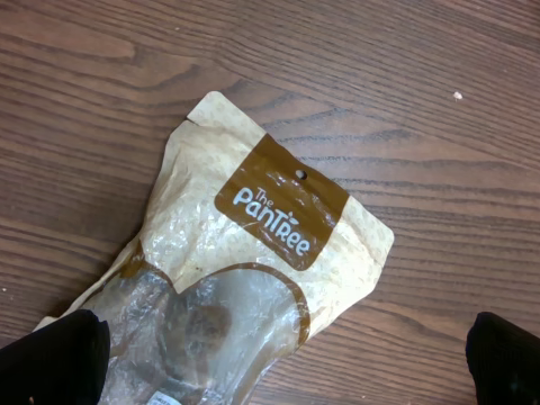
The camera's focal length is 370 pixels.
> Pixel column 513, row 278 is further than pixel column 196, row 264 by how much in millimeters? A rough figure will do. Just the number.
64
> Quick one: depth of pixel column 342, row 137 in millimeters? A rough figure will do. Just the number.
243
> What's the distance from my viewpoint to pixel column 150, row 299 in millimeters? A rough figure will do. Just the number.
197
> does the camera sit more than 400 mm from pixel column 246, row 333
No.
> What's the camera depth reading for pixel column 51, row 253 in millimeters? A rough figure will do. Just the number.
223
